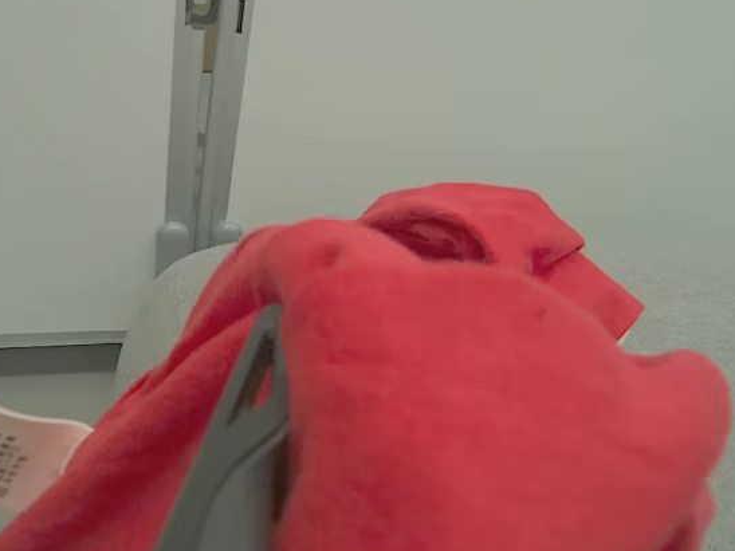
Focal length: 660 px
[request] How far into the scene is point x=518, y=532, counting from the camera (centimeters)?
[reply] That's 6.7 centimeters.
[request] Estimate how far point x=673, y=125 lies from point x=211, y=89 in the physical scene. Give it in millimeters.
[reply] Best guess: 675 millimeters.
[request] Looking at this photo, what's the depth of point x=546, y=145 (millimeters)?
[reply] It's about 941 millimeters away.
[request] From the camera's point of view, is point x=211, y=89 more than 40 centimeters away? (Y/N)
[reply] Y.
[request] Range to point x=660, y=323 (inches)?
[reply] 19.6 inches or so.
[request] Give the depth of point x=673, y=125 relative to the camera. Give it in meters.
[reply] 1.007 meters, roughly.
